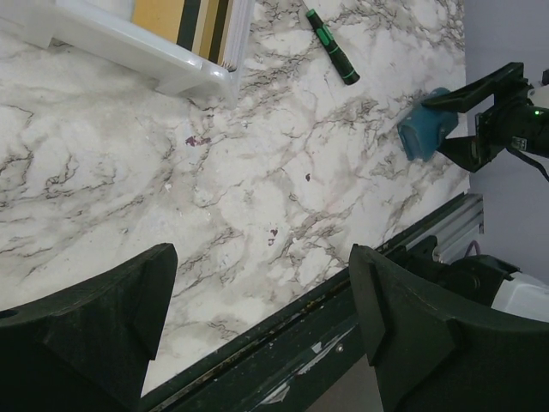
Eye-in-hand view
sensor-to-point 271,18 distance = 0.347 metres.
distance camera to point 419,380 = 0.081 metres.
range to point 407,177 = 0.544 metres.
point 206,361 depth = 0.341 metres.
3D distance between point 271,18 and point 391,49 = 0.221 metres.
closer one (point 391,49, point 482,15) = Point 391,49.
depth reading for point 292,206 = 0.391 metres.
